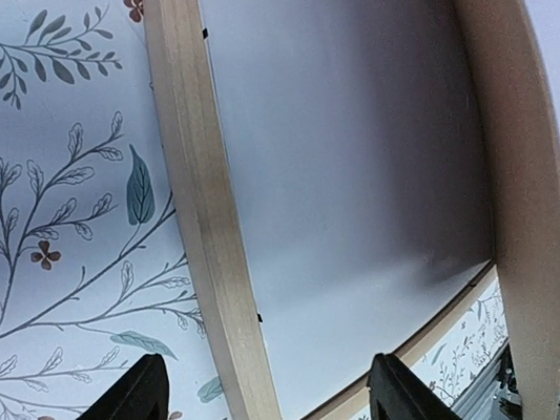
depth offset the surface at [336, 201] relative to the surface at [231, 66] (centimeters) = 4.7
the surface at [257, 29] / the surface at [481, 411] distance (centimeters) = 56.2
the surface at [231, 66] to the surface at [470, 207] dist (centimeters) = 28.5
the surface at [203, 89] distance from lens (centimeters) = 14.4
